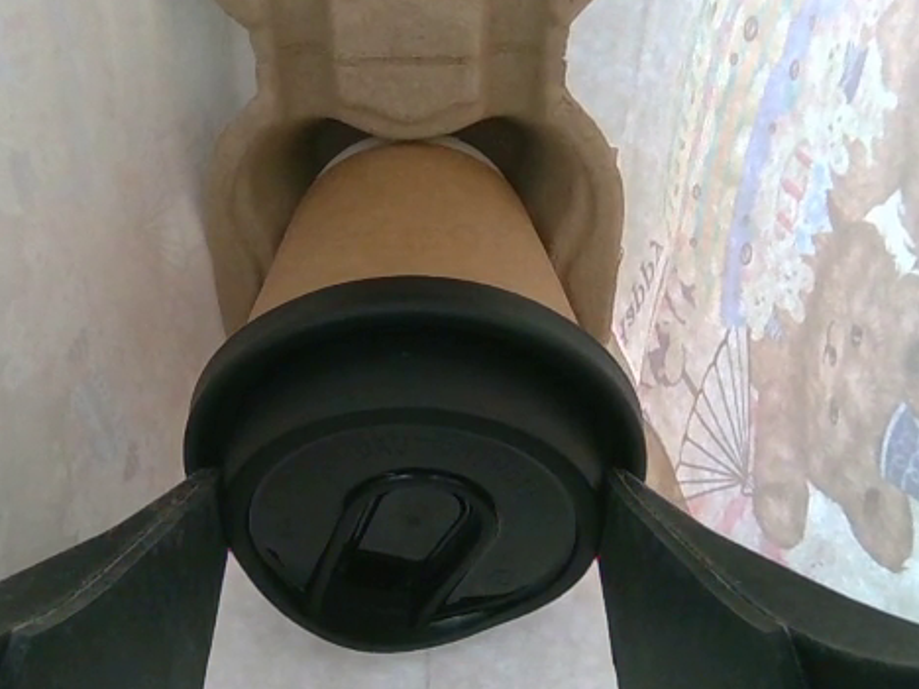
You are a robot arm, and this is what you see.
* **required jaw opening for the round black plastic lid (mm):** 78
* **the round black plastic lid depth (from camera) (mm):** 128
